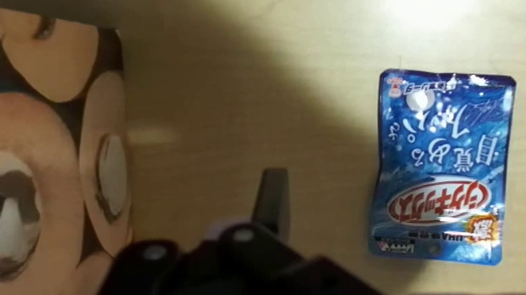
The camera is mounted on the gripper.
What's the minimum gripper opening that fits around the blue packet seen at x=444, y=110?
3.1 inches
How long is the blue packet seen at x=444, y=110, as best you can tell?
4.7 inches
What depth would a depth sensor at the camera report for the blue packet seen at x=444, y=110?
12.1 inches
